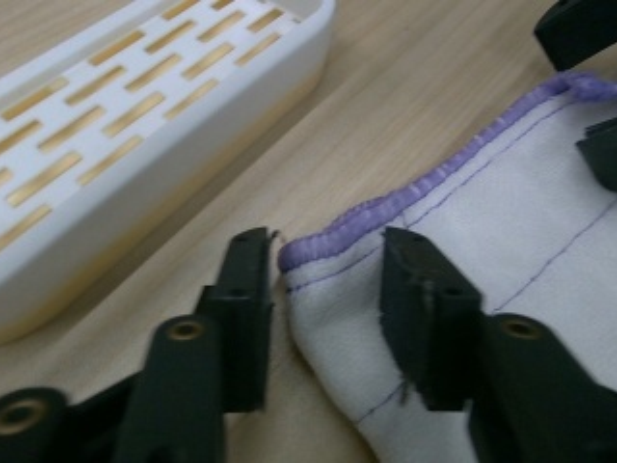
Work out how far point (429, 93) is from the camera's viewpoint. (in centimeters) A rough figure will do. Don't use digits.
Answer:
sixteen centimetres
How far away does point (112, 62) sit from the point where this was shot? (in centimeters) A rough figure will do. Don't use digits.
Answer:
thirteen centimetres
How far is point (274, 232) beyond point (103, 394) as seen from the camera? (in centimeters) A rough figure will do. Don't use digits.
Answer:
six centimetres
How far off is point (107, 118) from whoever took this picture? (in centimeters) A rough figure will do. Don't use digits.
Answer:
twelve centimetres
